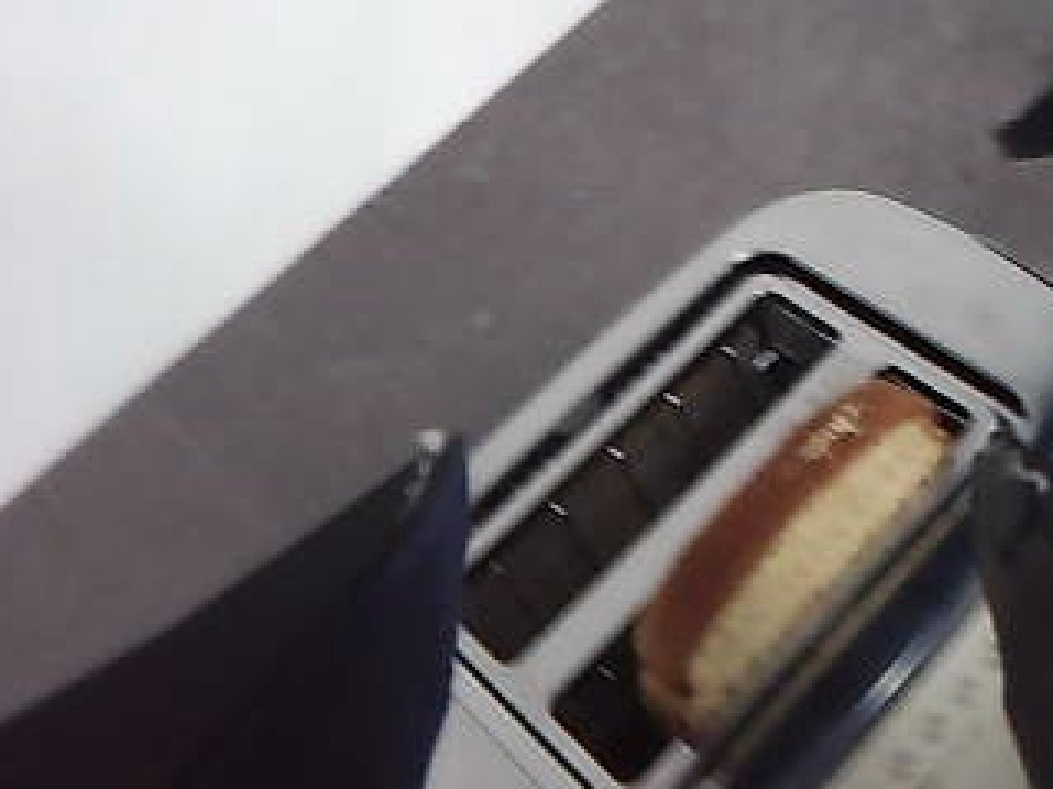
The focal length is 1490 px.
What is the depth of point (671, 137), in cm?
82.1
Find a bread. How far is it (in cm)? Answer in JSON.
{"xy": [856, 470], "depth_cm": 41.3}
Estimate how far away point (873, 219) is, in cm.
50.2
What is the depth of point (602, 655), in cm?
41.3
